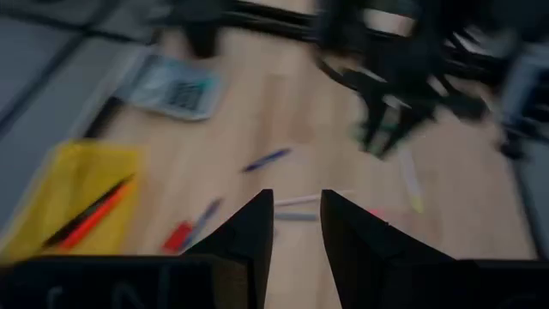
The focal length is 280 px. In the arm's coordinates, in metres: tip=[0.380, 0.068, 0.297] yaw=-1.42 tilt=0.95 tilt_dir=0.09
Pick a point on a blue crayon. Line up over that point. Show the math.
Blue crayon: pixel (268, 159)
Spot straight below the gripper: (264, 302)
Gap right in the image ≈ 0.000 m
Gap up in the image ≈ 0.213 m
Image right, in the arm's axes = (cos(yaw), sin(yaw)) = (cos(-1.42), sin(-1.42)) = (0.150, -0.989)
Image up, in the arm's axes = (-sin(yaw), cos(yaw)) = (0.989, 0.150)
Move = gap right × image right + gap up × image up = 0.000 × (0.150, -0.989) + 0.213 × (0.989, 0.150) = (0.211, 0.032) m
Target = tip + move = (0.380, 0.068) + (0.211, 0.032) = (0.591, 0.100) m
Distance to move = √(0.211² + 0.032²) = 0.213 m
Lined up before moving (within 0.02 m)? 0.213 ≥ 0.02, so no
